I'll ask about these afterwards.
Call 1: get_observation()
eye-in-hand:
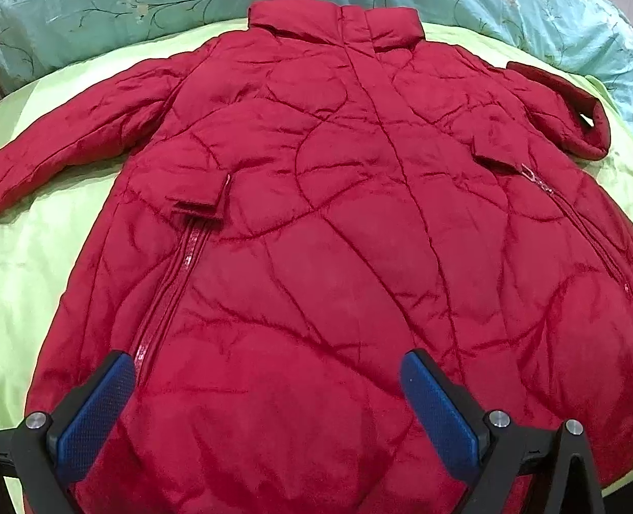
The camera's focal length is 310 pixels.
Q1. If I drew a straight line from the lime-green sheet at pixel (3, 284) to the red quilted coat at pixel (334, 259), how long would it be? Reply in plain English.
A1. The direct distance between the lime-green sheet at pixel (3, 284) and the red quilted coat at pixel (334, 259) works out to 29.3 cm.

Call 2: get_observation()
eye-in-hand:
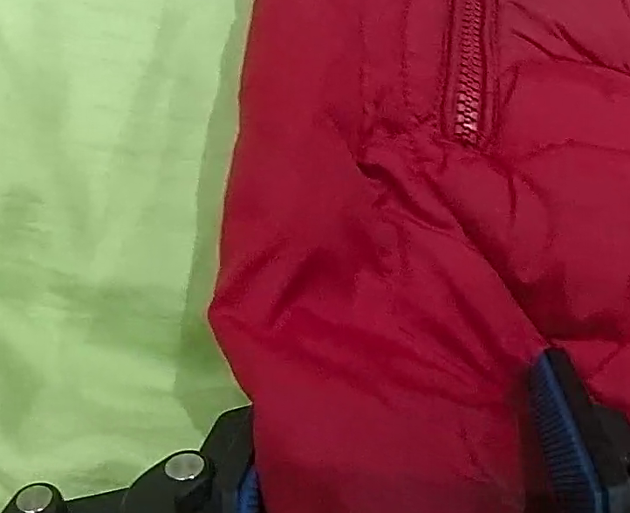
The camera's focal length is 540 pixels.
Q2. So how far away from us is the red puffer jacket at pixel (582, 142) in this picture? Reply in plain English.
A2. The camera's distance to the red puffer jacket at pixel (582, 142) comes out to 13.3 cm.

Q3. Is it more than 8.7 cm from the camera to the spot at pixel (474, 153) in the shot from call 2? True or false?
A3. True

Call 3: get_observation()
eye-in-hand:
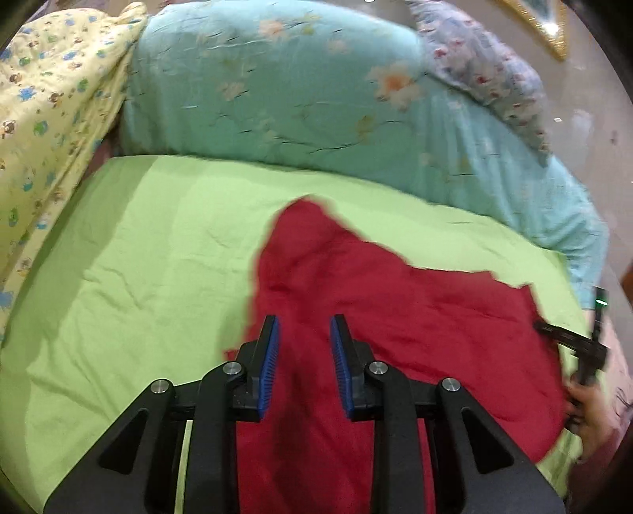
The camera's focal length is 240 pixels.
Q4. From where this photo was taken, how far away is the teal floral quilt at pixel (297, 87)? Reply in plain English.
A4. The teal floral quilt at pixel (297, 87) is at a depth of 35.6 cm.

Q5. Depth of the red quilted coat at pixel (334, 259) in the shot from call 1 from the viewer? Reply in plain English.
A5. The distance between the lens and the red quilted coat at pixel (334, 259) in the shot from call 1 is 18.8 cm.

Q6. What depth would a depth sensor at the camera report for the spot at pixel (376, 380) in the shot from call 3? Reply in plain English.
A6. The spot at pixel (376, 380) in the shot from call 3 lies at roughly 6.8 cm from the camera.

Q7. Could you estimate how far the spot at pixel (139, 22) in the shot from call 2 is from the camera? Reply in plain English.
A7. The estimated depth of the spot at pixel (139, 22) in the shot from call 2 from the camera is 15.4 cm.

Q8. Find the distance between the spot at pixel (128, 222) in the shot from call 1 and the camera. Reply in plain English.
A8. Looking through the camera, the spot at pixel (128, 222) in the shot from call 1 is about 18.4 cm away.

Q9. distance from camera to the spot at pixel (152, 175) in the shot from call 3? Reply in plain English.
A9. The estimated depth of the spot at pixel (152, 175) in the shot from call 3 from the camera is 38.8 cm.

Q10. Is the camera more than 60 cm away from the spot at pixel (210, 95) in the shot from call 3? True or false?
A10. False

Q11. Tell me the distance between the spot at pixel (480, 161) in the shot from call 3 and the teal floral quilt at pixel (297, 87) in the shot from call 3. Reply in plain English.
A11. In the real scene, the spot at pixel (480, 161) in the shot from call 3 and the teal floral quilt at pixel (297, 87) in the shot from call 3 are separated by 45.4 cm, point to point.

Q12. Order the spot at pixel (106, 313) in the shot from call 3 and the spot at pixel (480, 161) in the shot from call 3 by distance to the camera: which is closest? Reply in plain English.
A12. Looking at the spot at pixel (106, 313) in the shot from call 3 and the spot at pixel (480, 161) in the shot from call 3, what sits nearer the lens is the spot at pixel (106, 313) in the shot from call 3.

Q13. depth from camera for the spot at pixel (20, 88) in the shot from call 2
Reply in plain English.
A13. Judging by eye, the spot at pixel (20, 88) in the shot from call 2 is 13.3 cm from the camera.

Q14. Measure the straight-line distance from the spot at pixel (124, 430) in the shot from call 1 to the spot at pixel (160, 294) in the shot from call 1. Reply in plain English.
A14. The direct distance between the spot at pixel (124, 430) in the shot from call 1 and the spot at pixel (160, 294) in the shot from call 1 works out to 8.4 cm.

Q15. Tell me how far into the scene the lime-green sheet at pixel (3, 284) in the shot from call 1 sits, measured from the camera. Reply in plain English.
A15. The lime-green sheet at pixel (3, 284) in the shot from call 1 sits 17.8 cm from the camera.

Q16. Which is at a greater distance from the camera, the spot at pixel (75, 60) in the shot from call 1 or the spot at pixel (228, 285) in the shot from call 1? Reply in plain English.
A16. As for the spot at pixel (75, 60) in the shot from call 1 and the spot at pixel (228, 285) in the shot from call 1, the farther away is the spot at pixel (75, 60) in the shot from call 1.

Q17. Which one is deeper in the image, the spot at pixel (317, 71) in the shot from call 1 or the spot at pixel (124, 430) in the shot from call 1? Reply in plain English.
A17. Out of the spot at pixel (124, 430) in the shot from call 1 and the spot at pixel (317, 71) in the shot from call 1, the one further from the camera is the spot at pixel (317, 71) in the shot from call 1.

